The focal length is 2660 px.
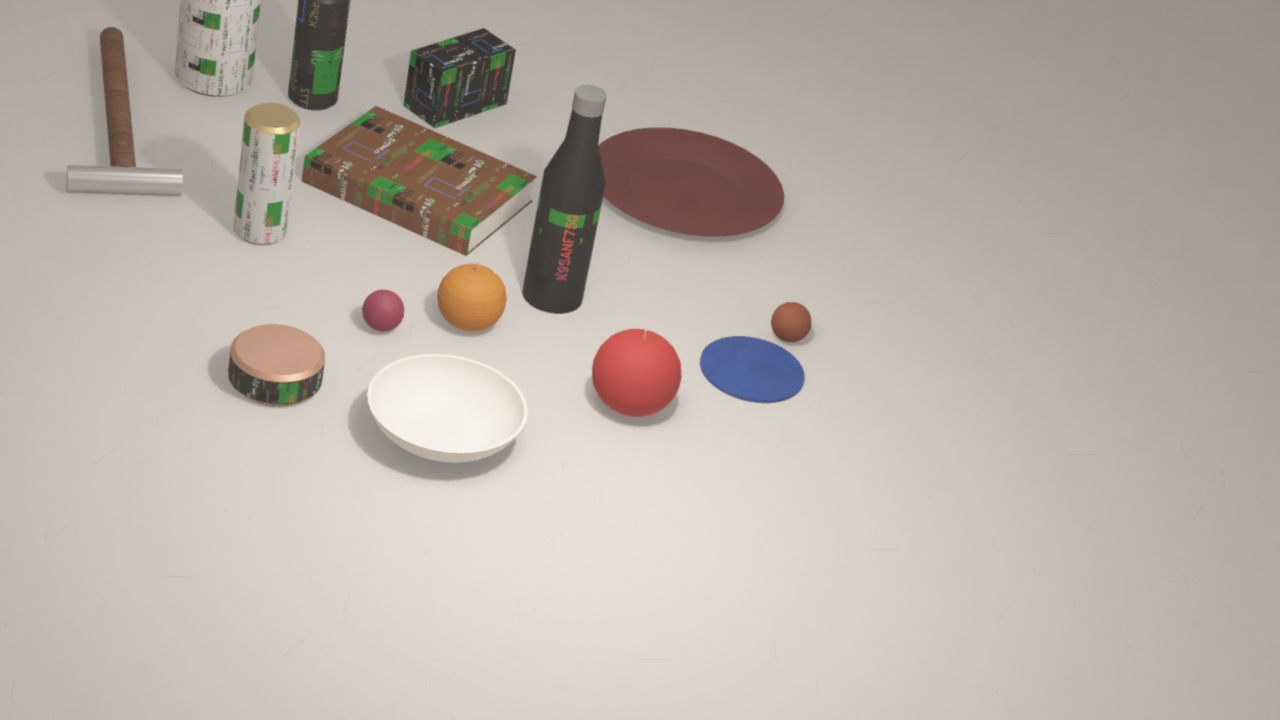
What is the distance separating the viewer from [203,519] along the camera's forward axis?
2.235 m

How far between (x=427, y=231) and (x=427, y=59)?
241 millimetres

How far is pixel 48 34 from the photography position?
2.824 m

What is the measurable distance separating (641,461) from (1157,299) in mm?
678

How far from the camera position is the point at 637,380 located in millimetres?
2407

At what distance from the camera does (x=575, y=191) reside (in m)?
2.489

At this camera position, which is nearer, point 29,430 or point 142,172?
point 29,430

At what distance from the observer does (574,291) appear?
100.83 inches

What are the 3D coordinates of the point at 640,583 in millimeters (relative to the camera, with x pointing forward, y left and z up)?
(2267, 0, -191)

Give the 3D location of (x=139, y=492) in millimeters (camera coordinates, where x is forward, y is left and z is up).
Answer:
(2249, 424, -112)

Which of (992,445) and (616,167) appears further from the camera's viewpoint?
(616,167)

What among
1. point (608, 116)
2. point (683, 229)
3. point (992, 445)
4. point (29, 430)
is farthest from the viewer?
point (608, 116)

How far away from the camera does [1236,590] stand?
2.404 m

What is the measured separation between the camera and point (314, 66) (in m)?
2.757

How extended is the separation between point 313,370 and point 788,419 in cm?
45.1

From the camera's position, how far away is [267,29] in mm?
2913

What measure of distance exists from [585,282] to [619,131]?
343mm
